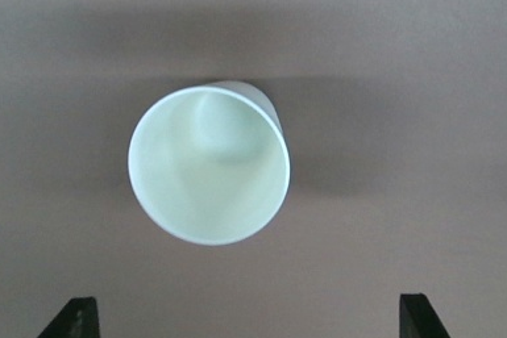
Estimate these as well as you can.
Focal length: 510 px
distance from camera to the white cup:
31 cm.
